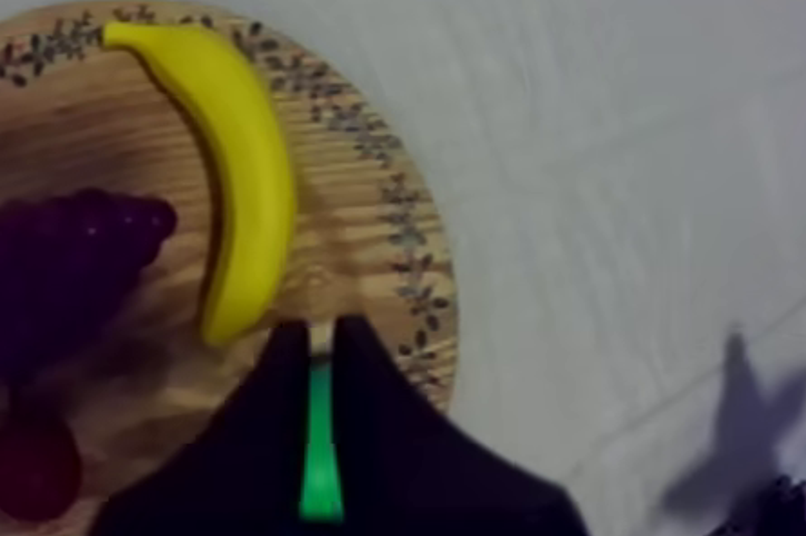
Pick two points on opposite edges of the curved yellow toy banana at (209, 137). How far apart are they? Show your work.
Real span ≈ 13.9 cm
Opposite edges: (172, 26), (266, 306)
Span in the image = √((266 - 172)² + (306 - 26)²) = 295 px
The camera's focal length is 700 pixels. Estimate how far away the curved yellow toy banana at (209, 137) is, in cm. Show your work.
Depth = focal length · real span / span in the image = 700 · 13.9 / 295 = 33.0 cm
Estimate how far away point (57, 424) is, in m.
0.29
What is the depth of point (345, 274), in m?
0.35
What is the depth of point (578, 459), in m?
0.38
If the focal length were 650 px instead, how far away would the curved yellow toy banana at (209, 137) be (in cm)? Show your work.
Depth = focal length · real span / span in the image = 650 · 13.9 / 295 = 30.6 cm
